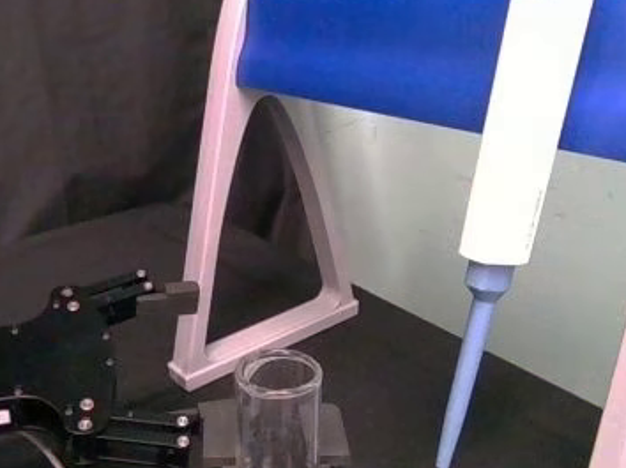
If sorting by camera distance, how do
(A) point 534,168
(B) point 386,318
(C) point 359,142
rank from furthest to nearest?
(C) point 359,142, (B) point 386,318, (A) point 534,168

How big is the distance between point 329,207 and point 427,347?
128 mm

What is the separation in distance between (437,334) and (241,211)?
0.405 meters

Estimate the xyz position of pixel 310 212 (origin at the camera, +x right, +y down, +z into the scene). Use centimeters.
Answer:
(-0.3, -1.7, 54.0)

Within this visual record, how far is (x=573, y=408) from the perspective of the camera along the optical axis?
1.582 feet

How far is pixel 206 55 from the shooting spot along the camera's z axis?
799 mm

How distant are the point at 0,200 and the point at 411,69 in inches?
20.60

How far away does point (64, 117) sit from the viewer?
2.355 feet

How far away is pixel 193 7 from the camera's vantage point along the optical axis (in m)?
0.771

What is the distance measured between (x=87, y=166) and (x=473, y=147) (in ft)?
1.519

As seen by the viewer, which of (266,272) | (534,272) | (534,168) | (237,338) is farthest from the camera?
(534,272)

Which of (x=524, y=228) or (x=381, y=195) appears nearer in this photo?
(x=524, y=228)

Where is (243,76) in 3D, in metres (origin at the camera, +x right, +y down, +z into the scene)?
(-0.044, -0.100, 0.435)

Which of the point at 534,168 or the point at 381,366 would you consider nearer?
the point at 534,168

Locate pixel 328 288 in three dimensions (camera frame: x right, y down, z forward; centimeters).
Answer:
(1.1, 4.5, 58.7)

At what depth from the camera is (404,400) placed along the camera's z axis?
489 mm

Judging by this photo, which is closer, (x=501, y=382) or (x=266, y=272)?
(x=501, y=382)

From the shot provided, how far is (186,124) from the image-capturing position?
0.813 m

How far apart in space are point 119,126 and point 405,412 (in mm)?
463

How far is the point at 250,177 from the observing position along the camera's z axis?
2.932 ft

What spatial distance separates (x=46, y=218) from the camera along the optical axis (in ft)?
2.430

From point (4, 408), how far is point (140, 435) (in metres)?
0.061

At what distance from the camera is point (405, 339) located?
0.553m
